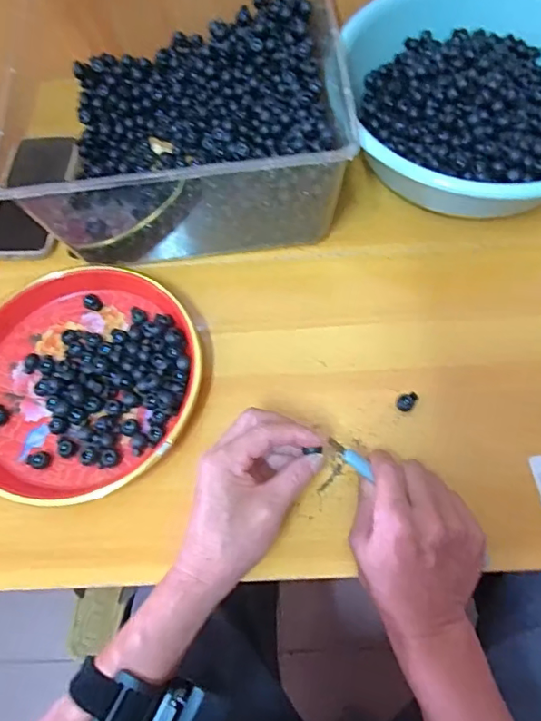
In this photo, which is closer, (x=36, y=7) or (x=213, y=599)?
(x=213, y=599)

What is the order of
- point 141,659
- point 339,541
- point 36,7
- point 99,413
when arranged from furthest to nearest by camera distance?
point 36,7, point 99,413, point 339,541, point 141,659

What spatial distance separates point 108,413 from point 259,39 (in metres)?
0.40

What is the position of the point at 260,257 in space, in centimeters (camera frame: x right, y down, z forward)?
(-1.0, -10.5, 54.0)

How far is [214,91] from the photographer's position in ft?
1.84

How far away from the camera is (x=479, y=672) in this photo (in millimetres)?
367

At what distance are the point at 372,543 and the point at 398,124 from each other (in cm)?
39.0

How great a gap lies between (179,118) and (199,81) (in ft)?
0.15

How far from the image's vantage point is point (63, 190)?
0.42 m

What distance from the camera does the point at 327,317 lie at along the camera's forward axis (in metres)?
0.51

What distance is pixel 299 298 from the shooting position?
522mm

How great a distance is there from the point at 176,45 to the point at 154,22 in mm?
38

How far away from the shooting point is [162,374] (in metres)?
0.48

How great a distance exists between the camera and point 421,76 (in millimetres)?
513

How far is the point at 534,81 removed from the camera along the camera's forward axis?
492 mm

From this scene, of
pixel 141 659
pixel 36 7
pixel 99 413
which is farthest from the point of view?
pixel 36 7

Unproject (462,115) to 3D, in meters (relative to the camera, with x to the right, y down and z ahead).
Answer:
(0.180, -0.229, 0.483)

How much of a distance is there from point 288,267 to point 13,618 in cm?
76.0

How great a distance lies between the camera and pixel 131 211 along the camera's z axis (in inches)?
20.76

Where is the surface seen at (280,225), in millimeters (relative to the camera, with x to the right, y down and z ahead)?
(9, -127, 495)

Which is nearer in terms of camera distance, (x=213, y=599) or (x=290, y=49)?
(x=213, y=599)

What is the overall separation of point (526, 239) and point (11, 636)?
3.114ft
